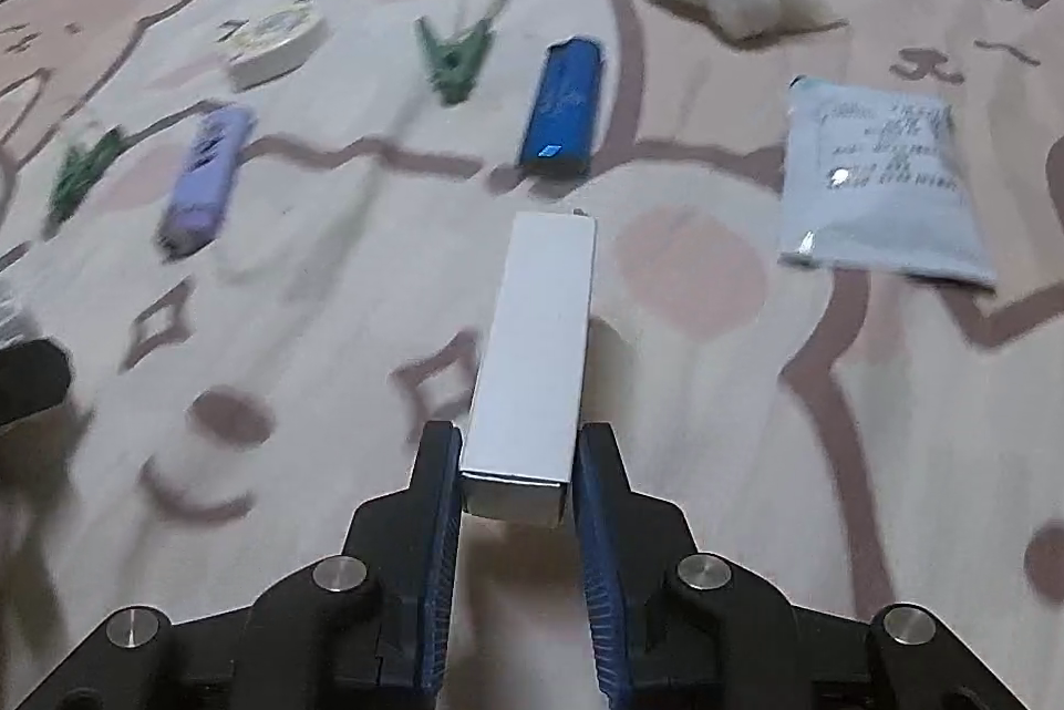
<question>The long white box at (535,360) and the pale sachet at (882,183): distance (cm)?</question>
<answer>about 13.3 centimetres</answer>
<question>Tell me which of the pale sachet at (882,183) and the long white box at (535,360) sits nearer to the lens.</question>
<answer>the long white box</answer>
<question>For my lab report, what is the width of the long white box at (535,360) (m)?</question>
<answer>about 0.019 metres</answer>
